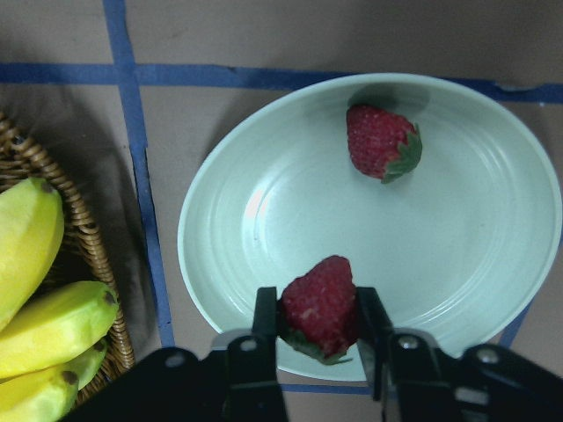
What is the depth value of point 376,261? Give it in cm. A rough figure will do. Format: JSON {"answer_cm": 24}
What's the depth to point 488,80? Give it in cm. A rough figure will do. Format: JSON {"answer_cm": 19}
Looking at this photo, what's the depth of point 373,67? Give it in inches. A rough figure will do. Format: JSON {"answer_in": 7}
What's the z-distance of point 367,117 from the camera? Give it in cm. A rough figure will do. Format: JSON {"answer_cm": 18}
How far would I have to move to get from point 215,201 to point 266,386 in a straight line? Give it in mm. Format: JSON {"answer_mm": 133}
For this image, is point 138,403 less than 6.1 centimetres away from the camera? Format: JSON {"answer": false}
